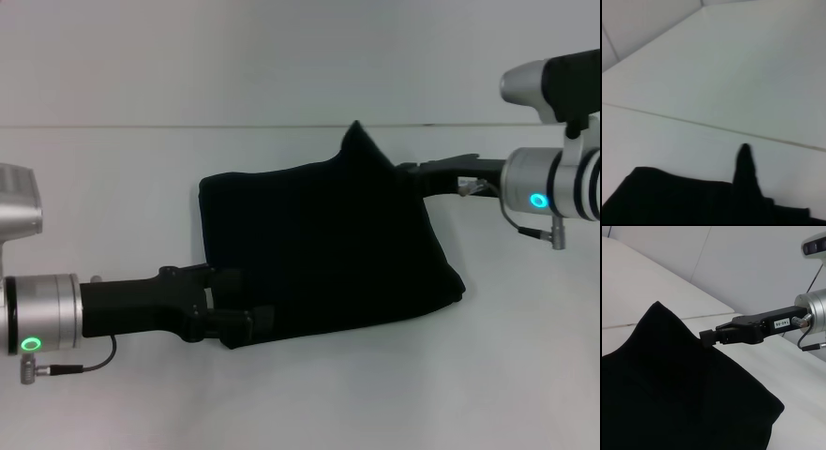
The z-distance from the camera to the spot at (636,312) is 58.0 cm.
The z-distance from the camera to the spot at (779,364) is 65.7 cm.
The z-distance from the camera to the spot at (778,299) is 89.4 cm.
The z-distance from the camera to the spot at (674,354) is 38.6 cm.
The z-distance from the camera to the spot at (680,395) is 37.2 cm.
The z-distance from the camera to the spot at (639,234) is 106.3 cm.
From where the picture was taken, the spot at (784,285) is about 87.9 cm away.
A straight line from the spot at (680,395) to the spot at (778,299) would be 61.0 cm long.
